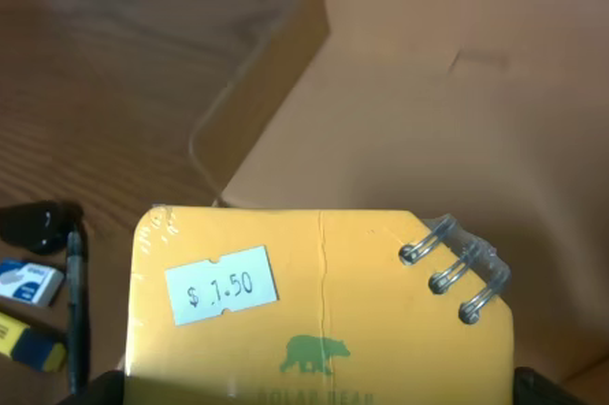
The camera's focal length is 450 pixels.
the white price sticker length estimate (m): 0.020
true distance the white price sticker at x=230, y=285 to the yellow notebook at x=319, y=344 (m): 0.021
